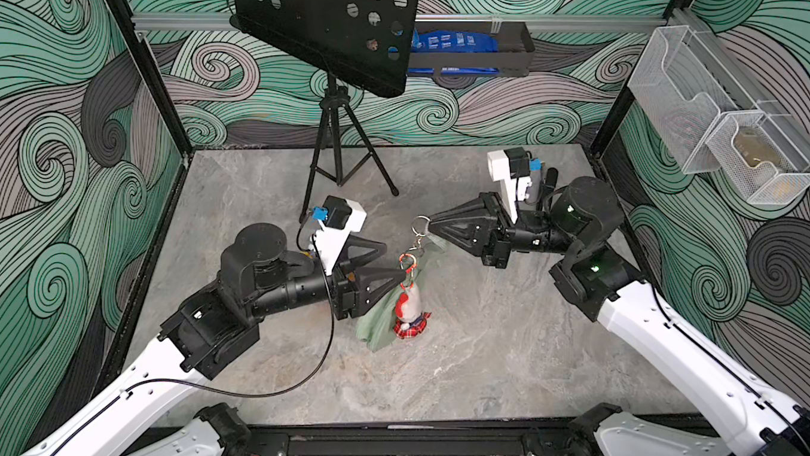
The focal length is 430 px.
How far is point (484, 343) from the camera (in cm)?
87.8
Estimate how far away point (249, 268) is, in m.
0.459
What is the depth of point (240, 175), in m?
1.178
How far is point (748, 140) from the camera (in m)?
0.699
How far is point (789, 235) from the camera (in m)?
0.706
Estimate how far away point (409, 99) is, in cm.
115.2
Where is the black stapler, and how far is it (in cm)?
(549, 184), 110.3 cm
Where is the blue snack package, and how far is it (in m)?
(435, 40), 0.938 m
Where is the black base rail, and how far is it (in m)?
(486, 453), 0.759 m
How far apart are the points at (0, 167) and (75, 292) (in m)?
0.284
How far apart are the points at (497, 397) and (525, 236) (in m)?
0.421
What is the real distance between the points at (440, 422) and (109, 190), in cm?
81.3
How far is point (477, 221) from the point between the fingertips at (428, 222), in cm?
6.7
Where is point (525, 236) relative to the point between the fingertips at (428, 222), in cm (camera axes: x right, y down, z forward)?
12.1, 1.5, -3.6
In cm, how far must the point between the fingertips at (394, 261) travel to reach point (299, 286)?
14.2
